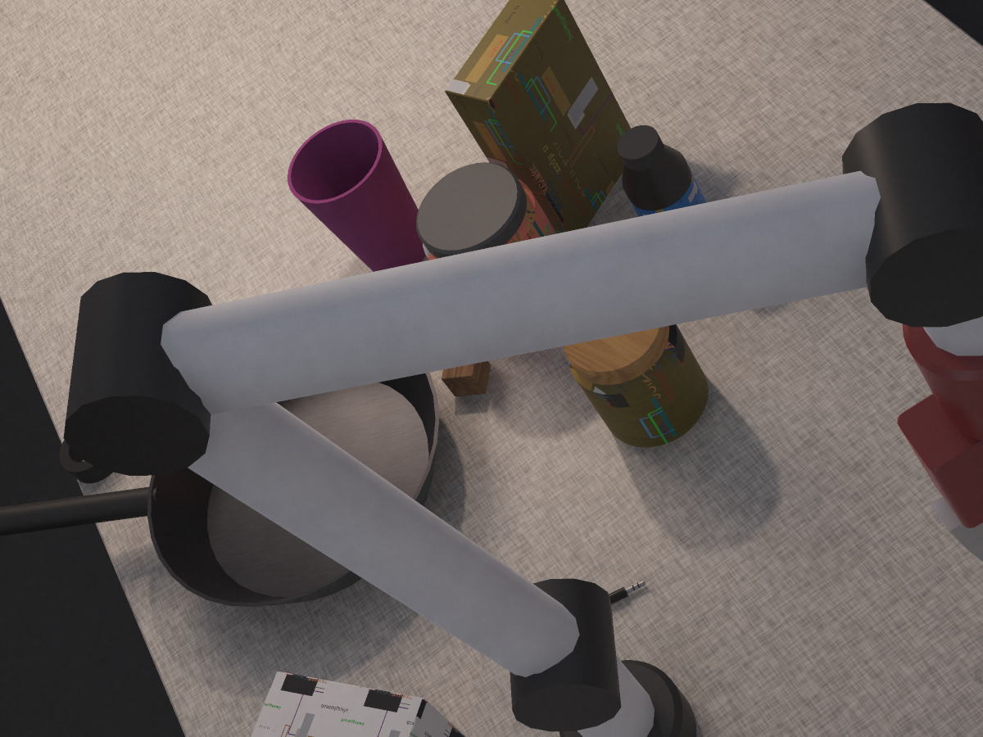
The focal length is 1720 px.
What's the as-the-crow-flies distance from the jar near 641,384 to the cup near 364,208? Approximately 29.2 centimeters.
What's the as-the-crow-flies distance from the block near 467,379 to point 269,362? Approximately 55.2 centimeters.
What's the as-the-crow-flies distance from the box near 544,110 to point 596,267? Approximately 57.4 centimeters.
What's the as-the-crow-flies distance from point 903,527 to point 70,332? Approximately 76.3 centimeters.
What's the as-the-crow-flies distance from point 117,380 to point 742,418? Approximately 56.7 centimeters.
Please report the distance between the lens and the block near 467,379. Maybe 125.7 centimeters.
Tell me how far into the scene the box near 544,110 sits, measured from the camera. The camera is 123.9 centimeters from the box near 544,110.
